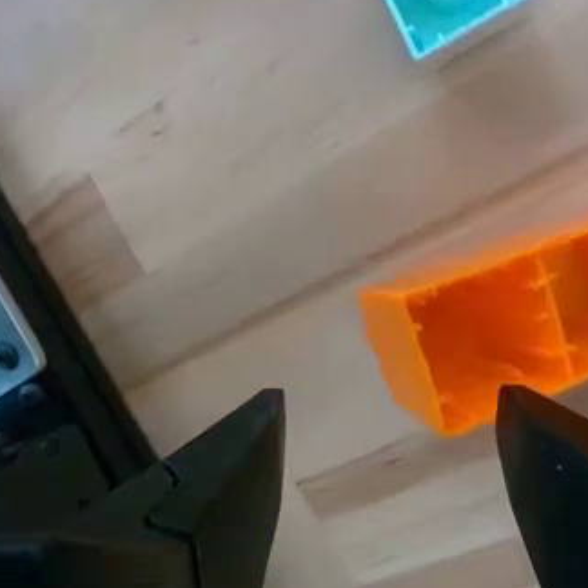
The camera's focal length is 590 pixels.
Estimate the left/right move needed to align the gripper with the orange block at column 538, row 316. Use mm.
32 mm right

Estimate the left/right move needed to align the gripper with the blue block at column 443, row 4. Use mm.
14 mm right

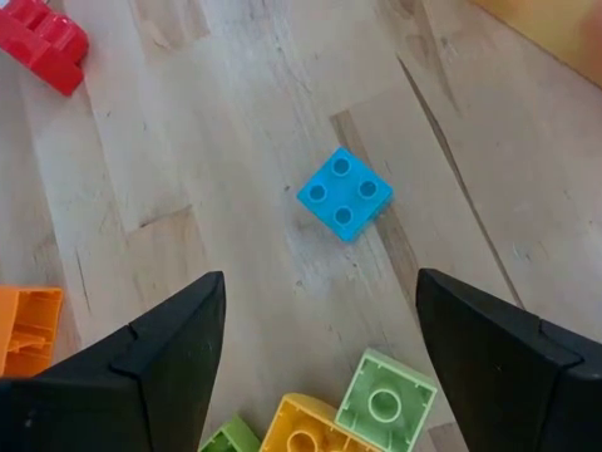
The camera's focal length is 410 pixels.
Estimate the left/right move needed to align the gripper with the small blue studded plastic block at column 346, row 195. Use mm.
14 mm right

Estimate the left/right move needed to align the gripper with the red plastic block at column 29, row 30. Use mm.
166 mm left

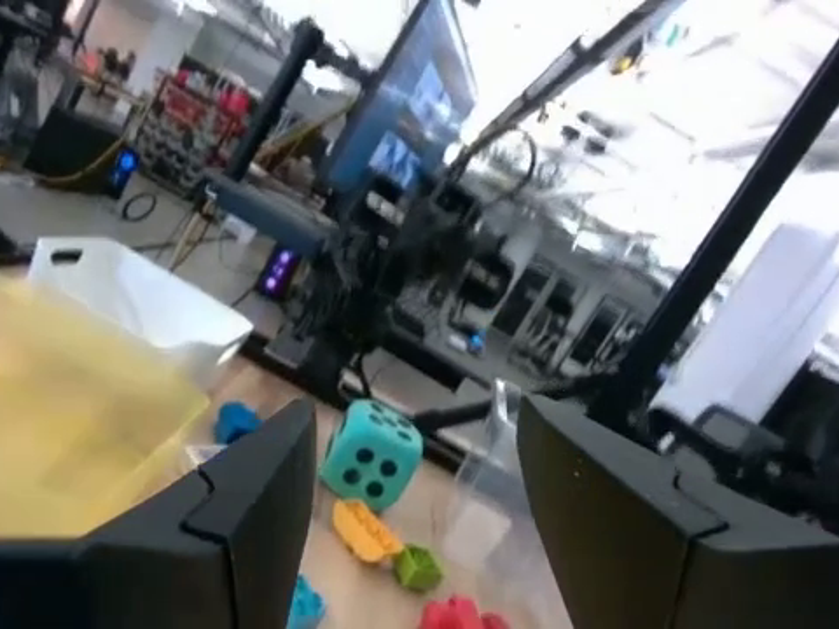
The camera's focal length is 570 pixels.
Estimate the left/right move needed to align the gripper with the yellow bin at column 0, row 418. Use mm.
274 mm left

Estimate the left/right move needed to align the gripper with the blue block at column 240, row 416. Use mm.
135 mm left

